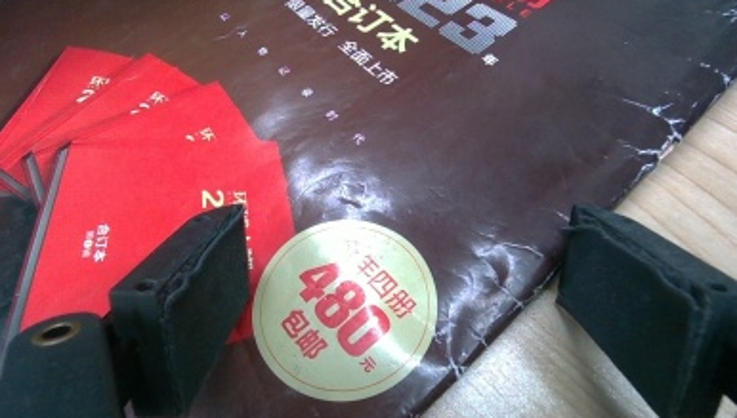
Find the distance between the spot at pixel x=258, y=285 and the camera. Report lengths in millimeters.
99 mm

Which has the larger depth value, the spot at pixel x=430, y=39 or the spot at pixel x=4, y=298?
the spot at pixel x=430, y=39

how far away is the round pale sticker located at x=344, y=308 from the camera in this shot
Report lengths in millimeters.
95 mm

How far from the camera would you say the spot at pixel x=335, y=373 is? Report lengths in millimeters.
89 mm

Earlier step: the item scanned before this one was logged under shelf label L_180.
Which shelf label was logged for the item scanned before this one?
The item scanned before this one was logged under shelf label L_180.

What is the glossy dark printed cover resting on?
a light wooden surface

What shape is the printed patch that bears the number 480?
a circle

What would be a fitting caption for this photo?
A robot's black gripper fingers hover over a creased, glossy dark magazine cover on a wooden surface.

